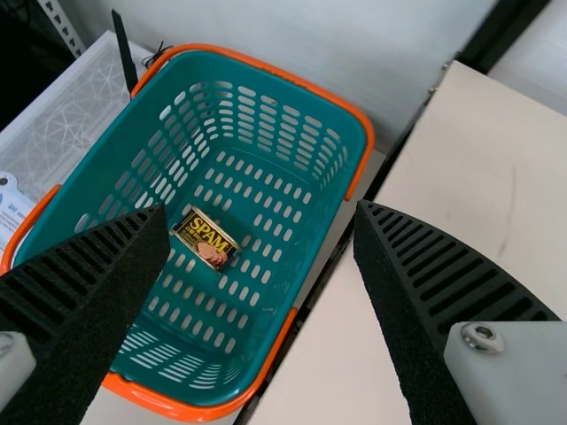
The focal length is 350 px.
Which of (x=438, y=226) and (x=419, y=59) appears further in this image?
(x=419, y=59)

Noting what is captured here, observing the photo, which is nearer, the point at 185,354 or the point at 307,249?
the point at 307,249

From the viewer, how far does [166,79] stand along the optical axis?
16.24 inches

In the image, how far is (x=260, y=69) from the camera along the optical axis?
0.436 meters

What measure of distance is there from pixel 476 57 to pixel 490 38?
2.5cm

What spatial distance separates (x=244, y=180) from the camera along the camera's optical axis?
58.1 centimetres

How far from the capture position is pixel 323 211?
15.15 inches

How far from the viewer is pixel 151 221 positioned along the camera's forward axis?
12.0 cm

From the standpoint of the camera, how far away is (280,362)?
0.296m

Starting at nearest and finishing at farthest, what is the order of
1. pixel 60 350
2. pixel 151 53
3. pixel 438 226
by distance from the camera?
pixel 60 350 < pixel 438 226 < pixel 151 53

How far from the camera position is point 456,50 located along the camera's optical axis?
431 mm

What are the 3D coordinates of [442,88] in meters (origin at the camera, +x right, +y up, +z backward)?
(0.178, 0.133, -0.383)

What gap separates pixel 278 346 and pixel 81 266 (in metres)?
0.242

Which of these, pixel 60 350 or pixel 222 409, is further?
pixel 222 409

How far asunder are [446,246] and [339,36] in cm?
49.4

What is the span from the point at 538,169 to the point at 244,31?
0.500 m

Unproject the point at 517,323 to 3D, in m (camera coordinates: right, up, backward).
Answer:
(0.047, -0.024, -0.069)

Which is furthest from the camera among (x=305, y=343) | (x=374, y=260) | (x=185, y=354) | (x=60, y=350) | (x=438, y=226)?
(x=185, y=354)

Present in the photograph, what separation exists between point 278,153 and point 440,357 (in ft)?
1.659

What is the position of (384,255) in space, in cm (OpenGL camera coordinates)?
(3.0, -1.5, -10.4)

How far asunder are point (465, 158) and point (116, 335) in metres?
0.358

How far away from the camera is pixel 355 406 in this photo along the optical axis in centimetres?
27.2

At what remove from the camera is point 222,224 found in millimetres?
553
